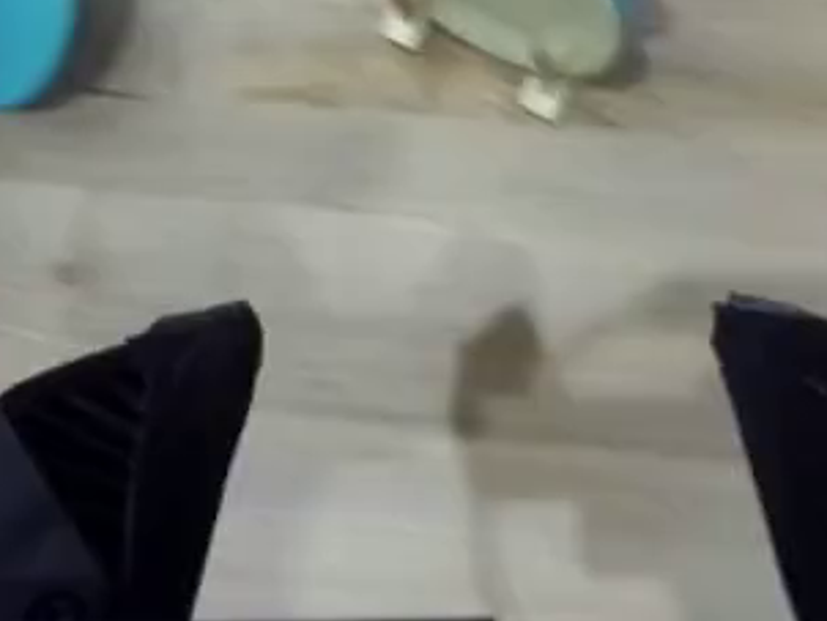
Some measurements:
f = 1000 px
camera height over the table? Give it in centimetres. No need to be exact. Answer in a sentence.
The camera is 43 centimetres above the table.
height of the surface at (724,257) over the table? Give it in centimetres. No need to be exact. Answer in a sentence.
Relative to the table, the height of the surface at (724,257) is 0 centimetres.
